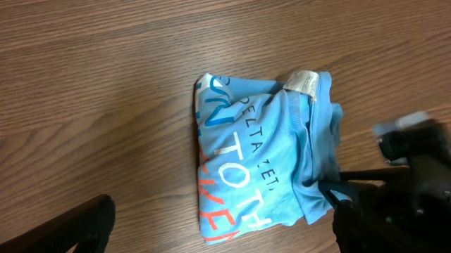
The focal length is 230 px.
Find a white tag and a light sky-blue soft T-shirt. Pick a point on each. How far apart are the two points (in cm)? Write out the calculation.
White tag: pixel (303, 81), depth ≈ 26.5 cm
Light sky-blue soft T-shirt: pixel (268, 131), depth ≈ 25.7 cm
Offset across the image ≈ 7.1 cm
Depth offset = 26.5 − 25.7 = 0.8 cm
Distance = √(offset across the image² + depth offset²) = √(7.1² + 0.8²) = 7.1 cm
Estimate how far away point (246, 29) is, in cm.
29.9
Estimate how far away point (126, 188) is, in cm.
29.3
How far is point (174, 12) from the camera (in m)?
0.278
